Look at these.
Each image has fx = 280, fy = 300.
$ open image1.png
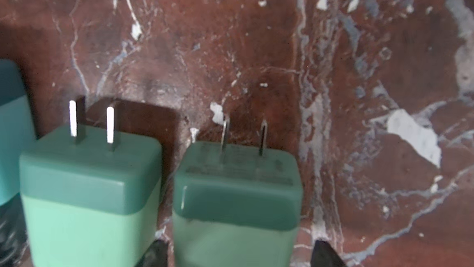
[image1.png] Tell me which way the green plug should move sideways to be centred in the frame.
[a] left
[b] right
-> [b]
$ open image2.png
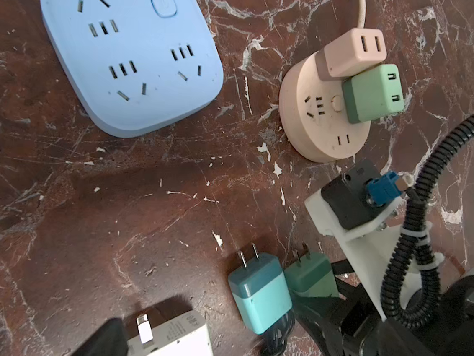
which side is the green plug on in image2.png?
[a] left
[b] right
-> [b]
